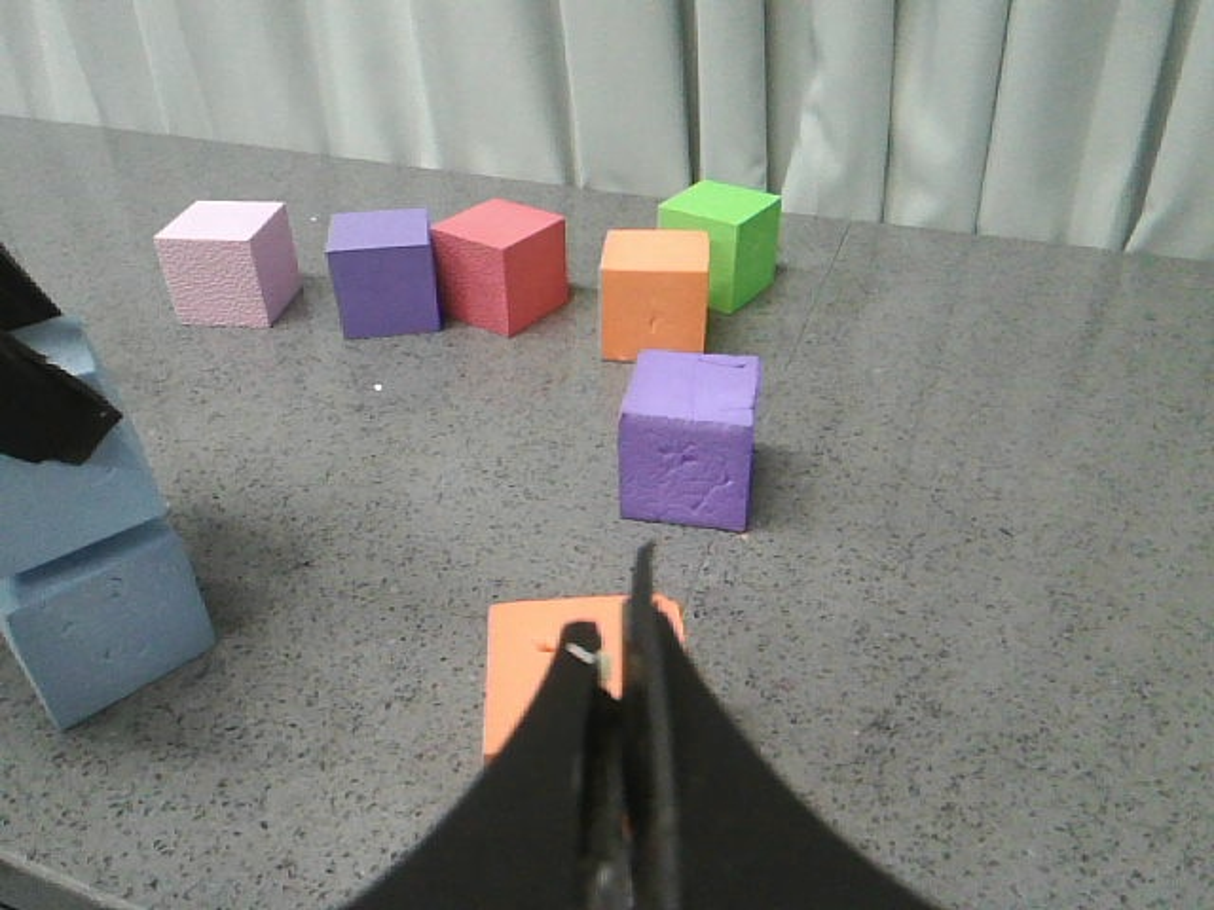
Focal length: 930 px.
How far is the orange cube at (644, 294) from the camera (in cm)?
52.6
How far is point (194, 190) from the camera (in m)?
0.814
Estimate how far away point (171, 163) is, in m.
0.872
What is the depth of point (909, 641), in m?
0.373
